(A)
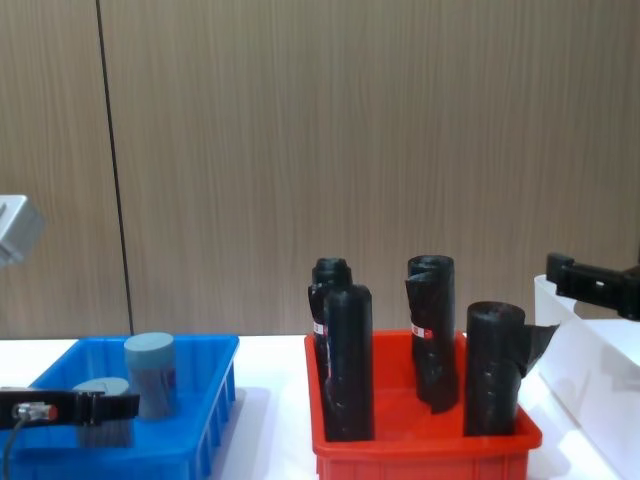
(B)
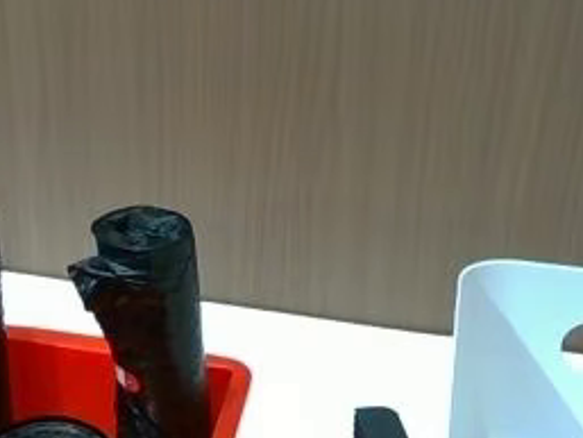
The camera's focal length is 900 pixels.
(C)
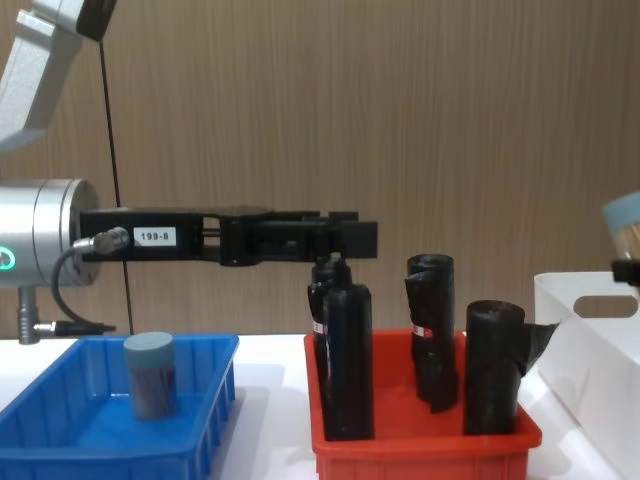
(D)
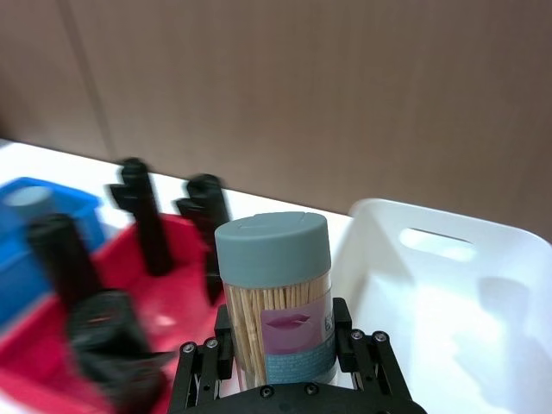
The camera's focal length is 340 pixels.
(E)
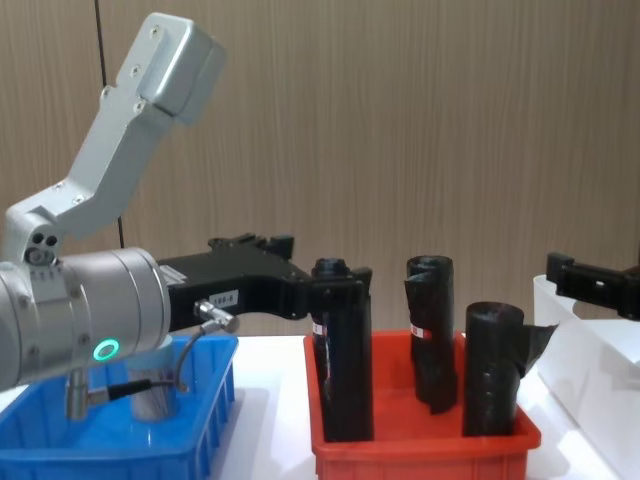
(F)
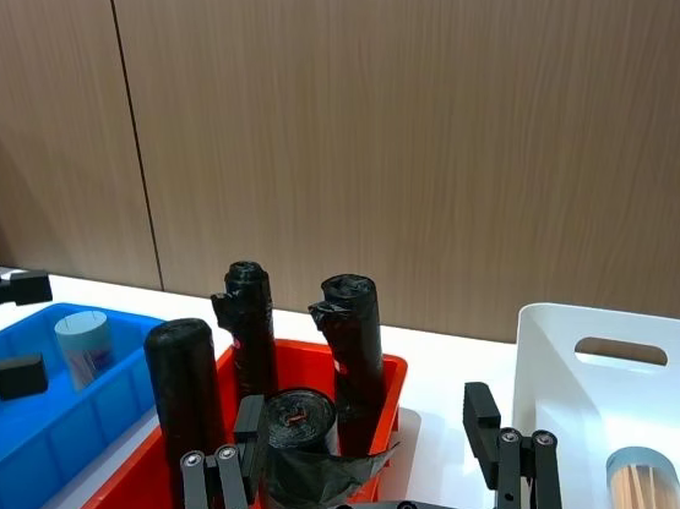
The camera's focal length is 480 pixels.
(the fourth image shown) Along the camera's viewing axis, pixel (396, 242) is 16.3 in out.
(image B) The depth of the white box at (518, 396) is 20.2 in.
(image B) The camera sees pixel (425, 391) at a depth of 22.9 in.
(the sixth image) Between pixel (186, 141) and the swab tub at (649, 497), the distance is 24.7 in.
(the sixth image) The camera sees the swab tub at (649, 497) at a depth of 13.2 in.
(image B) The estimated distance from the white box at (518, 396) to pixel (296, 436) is 4.9 in.
